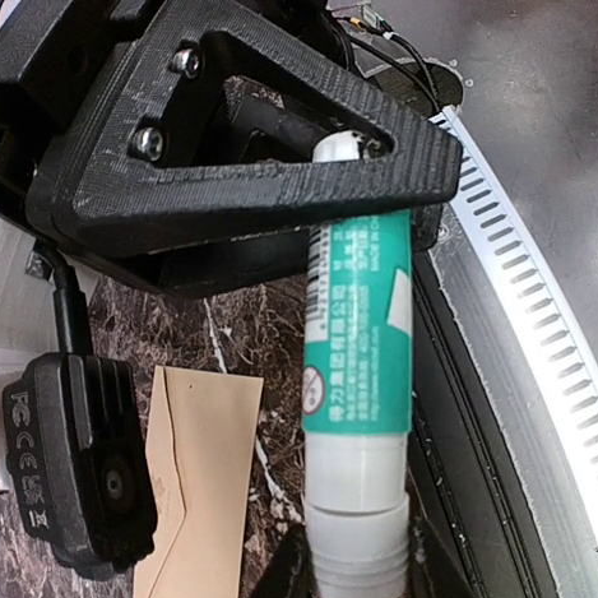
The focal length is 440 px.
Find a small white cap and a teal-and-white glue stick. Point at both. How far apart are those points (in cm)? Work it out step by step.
Small white cap: at (358, 548), depth ≈ 7.6 cm
Teal-and-white glue stick: at (356, 398), depth ≈ 8.1 cm
Gap in the image plane ≈ 2.9 cm
Depth gap = 8.1 − 7.6 = 0.5 cm
Straight-line distance = √(gap in the image plane² + depth gap²) = √(2.9² + 0.5²) = 2.9 cm
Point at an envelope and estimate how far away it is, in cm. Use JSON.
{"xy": [203, 417], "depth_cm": 31.2}
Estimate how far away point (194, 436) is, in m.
0.310
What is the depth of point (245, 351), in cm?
32.0
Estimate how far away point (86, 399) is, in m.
0.080
